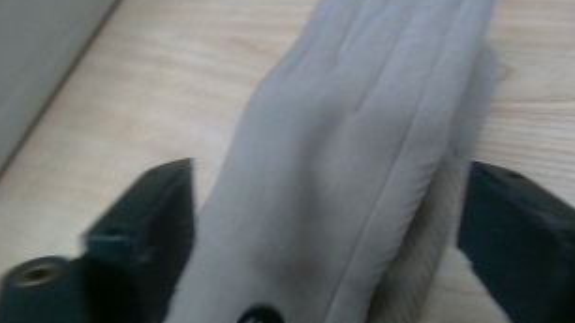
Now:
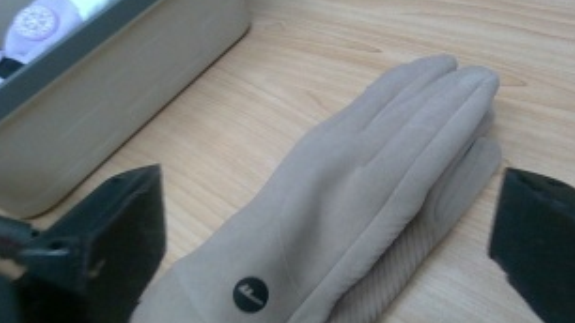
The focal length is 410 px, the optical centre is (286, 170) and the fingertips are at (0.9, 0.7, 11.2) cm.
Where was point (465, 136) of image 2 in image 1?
[479, 39]
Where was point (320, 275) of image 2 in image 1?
[339, 270]
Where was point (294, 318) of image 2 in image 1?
out of view
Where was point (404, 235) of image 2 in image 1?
[426, 186]
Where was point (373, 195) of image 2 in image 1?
[380, 147]
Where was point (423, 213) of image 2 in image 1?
[446, 151]
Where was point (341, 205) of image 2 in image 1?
[341, 171]
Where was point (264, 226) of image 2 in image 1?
[246, 227]
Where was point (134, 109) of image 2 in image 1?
[8, 114]
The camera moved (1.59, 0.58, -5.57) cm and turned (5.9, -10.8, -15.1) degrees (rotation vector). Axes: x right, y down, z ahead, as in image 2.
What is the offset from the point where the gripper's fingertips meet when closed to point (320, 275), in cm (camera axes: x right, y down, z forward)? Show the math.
Same point in image 1: (339, 270)
Lens distortion: small
With the camera's turn undone = (339, 270) rotated by (-5.9, 10.8, 15.1) degrees = (386, 342)
Disparity in y = 342 - 275 = 67 px
Pixels from centre = 342 - 170 = 172 px
Depth = (focal length * move down - pixels from centre * move ahead) / disparity = (410 * 0.58 - 172 * (-5.57)) / 67 = (237.8 - (-958.04)) / 67 = 1195.84 / 67 = 17.8 cm
Right of the camera = (x - centre x) * depth / focal length = (320 - 286) * 17.8 / 410 = 1.5 cm
Down from the camera = (y - centre y) * depth / focal length = (275 - 170) * 17.8 / 410 = 4.6 cm
Offset = (right, down, depth) - fingertips = (1.5, 4.6, 17.8) - (0.9, 0.7, 11.2) = (0.6, 3.9, 6.6) cm
Between the fingers? no
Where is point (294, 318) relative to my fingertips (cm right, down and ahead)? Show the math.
Same point in image 1: out of view, so can't triangulate
Estimated depth: about 16.8 cm
Right of the camera = (x - centre x) * depth / focal length = (294 - 286) * 16.8 / 410 = 0.3 cm
Down from the camera = (y - centre y) * depth / focal length = (318 - 170) * 16.8 / 410 = 6.1 cm
Offset = (right, down, depth) - fingertips = (0.3, 6.1, 16.8) - (0.9, 0.7, 11.2) = (-0.6, 5.4, 5.6) cm
Between the fingers? no
